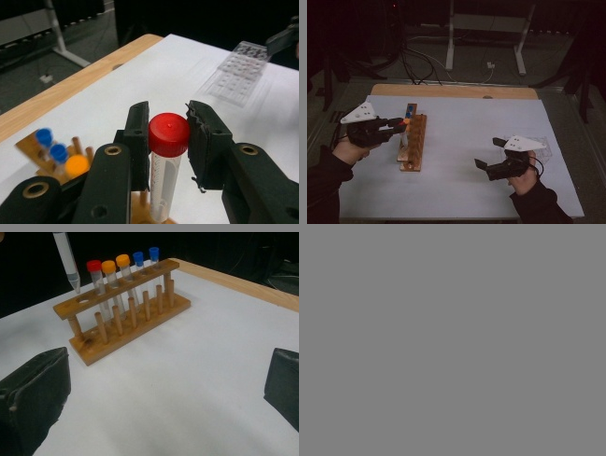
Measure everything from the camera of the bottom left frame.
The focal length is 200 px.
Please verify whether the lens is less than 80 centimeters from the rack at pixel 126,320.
yes
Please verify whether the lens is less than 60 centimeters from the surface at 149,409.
yes
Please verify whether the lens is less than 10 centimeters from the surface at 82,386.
no
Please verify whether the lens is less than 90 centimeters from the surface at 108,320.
yes
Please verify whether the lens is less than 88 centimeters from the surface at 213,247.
no
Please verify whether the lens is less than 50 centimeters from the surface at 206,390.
yes
